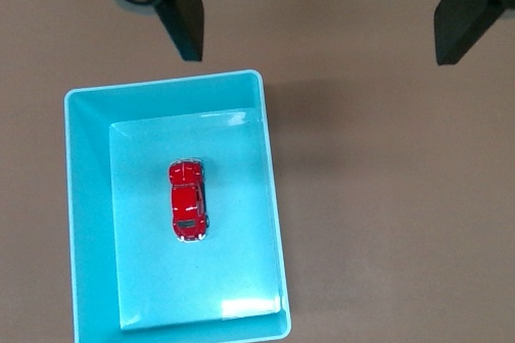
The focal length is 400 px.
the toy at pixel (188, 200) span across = 44 millimeters
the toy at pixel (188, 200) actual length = 108 millimeters
